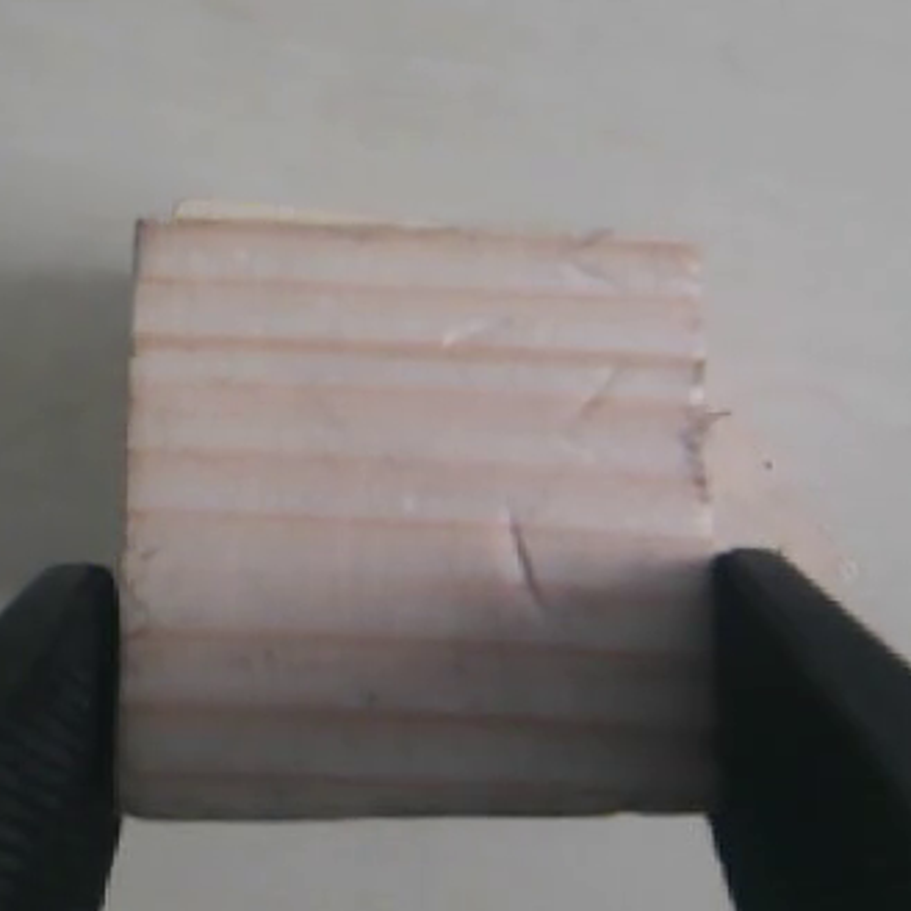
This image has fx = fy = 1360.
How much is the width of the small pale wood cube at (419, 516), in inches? 1.8 inches
